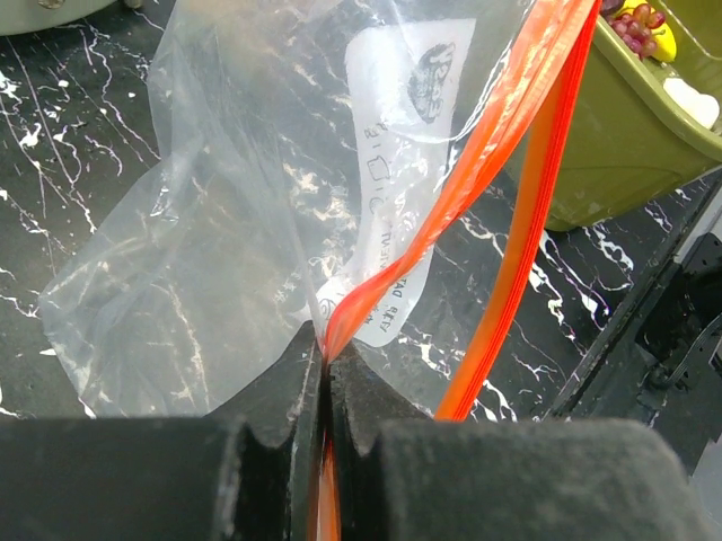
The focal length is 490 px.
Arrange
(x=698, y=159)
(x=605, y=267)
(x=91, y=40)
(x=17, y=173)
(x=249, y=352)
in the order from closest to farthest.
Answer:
(x=249, y=352) → (x=17, y=173) → (x=698, y=159) → (x=91, y=40) → (x=605, y=267)

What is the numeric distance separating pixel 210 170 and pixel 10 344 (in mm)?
168

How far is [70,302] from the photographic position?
0.301 metres

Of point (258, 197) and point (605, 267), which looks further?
point (605, 267)

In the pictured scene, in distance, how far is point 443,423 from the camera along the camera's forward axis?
0.110ft

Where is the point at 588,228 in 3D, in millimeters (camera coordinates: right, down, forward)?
(230, -43, 509)

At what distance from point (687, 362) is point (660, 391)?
1.77 inches

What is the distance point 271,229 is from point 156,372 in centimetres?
13.9

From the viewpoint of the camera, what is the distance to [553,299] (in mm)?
456

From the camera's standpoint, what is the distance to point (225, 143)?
0.249 meters

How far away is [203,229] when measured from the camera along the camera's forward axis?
24.4cm

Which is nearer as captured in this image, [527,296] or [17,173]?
[17,173]

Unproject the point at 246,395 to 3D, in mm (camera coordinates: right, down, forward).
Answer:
(-22, 23, 90)

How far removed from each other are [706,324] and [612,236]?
0.120 m

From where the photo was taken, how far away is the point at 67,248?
31.3cm

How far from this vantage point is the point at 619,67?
1.097 feet

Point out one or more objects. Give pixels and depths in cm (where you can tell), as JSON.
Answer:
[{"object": "zipper", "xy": [511, 147]}, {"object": "bag", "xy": [223, 214], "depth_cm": 24.4}]

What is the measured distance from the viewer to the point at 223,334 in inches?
9.28
